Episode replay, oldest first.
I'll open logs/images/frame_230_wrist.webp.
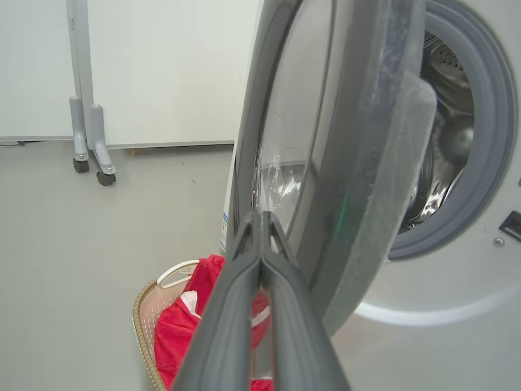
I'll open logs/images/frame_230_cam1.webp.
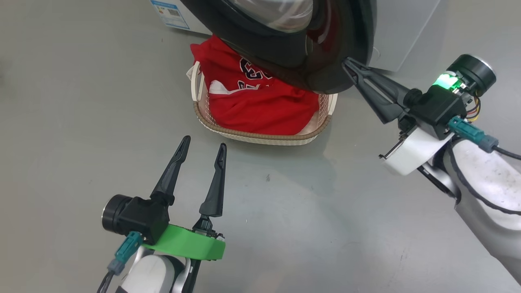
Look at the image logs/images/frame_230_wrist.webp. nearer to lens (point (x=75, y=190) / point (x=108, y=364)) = point (x=108, y=364)
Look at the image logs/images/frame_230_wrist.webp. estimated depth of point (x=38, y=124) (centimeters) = 102.5
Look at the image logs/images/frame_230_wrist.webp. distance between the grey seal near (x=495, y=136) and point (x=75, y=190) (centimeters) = 108.6
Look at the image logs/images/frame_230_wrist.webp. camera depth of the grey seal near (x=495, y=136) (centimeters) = 24.6
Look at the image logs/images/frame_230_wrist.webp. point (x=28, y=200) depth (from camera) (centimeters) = 81.7
